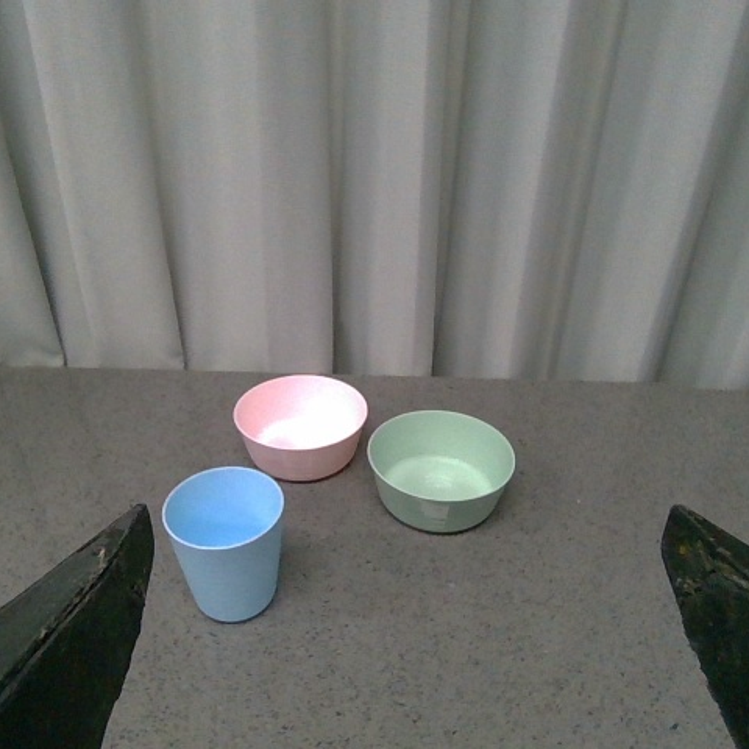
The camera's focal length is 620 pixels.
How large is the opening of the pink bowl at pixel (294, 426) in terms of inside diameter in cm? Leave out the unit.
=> 11.6
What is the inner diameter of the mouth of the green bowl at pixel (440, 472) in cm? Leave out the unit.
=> 11.1
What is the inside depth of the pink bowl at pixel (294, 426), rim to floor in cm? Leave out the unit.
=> 4.5
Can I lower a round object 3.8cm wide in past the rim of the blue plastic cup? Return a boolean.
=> true
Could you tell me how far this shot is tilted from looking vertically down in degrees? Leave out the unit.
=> 61
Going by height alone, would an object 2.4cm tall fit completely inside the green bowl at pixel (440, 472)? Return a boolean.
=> true
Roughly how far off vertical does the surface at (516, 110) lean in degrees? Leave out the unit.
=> 2
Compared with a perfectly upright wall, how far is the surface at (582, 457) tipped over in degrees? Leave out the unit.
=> 90
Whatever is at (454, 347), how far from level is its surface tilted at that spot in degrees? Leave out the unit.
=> 89
